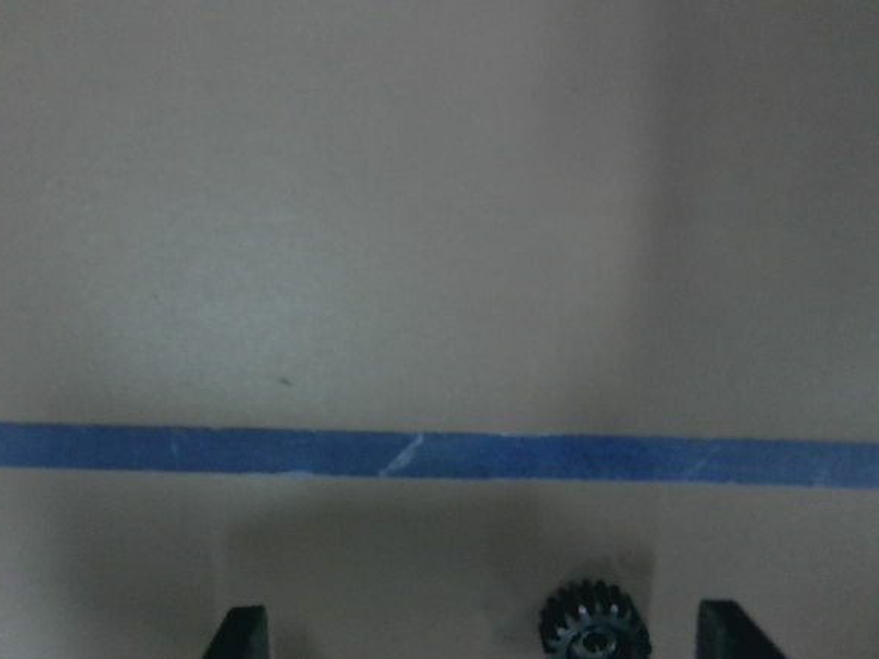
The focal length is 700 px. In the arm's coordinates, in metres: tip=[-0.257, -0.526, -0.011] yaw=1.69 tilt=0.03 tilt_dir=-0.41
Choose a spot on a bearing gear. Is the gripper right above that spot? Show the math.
Bearing gear: pixel (592, 629)
Going straight down, the gripper lands at: (477, 619)
Error right in the image ~ 0.024 m
Error up in the image ~ 0.004 m
Image right, in the arm's axes = (cos(yaw), sin(yaw)) = (cos(1.69), sin(1.69)) = (-0.119, 0.993)
Image up, in the arm's axes = (-sin(yaw), cos(yaw)) = (-0.993, -0.119)
Move = error right * image right + error up * image up = 0.024 * (-0.119, 0.993) + 0.004 * (-0.993, -0.119) = (-0.007, 0.023) m
New position = tip + move = (-0.257, -0.526) + (-0.007, 0.023) = (-0.264, -0.503) m
Length of the move = sqrt((-0.007)**2 + 0.023**2) = 0.024 m
Lined up (within 0.02 m)? 0.024 >= 0.02, so no
